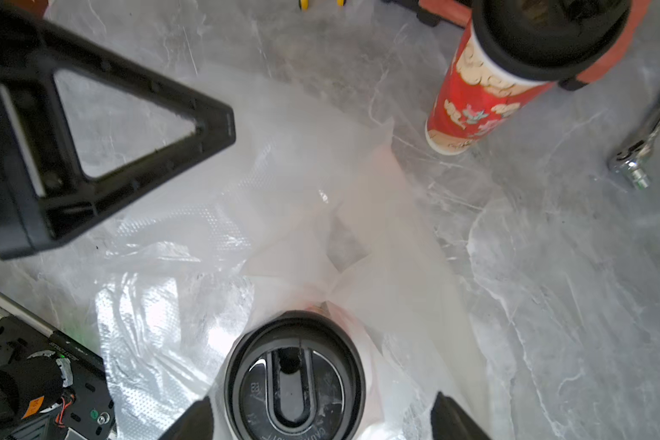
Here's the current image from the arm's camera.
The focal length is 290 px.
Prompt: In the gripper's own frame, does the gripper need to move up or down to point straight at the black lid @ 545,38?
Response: up

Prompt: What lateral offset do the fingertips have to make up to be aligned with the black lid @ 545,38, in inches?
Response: 5.2 in right

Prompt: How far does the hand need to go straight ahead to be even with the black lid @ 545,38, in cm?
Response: roughly 13.8 cm

